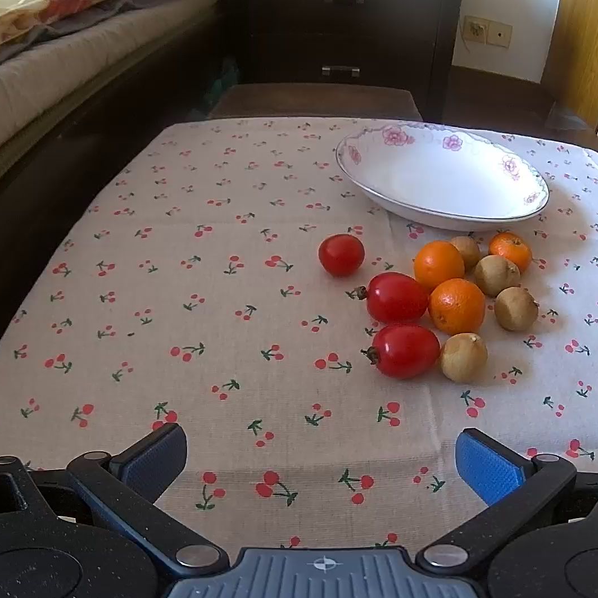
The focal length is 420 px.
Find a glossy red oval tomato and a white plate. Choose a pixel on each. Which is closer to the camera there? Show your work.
Glossy red oval tomato: pixel (404, 351), depth ≈ 20.7 cm
White plate: pixel (436, 176), depth ≈ 35.9 cm
Comparison: 20.7 < 35.9
Closer: glossy red oval tomato
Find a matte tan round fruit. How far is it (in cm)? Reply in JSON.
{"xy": [514, 306], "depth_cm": 23.2}
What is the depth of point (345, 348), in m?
0.233
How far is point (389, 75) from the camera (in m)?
0.885
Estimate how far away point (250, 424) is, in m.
0.199
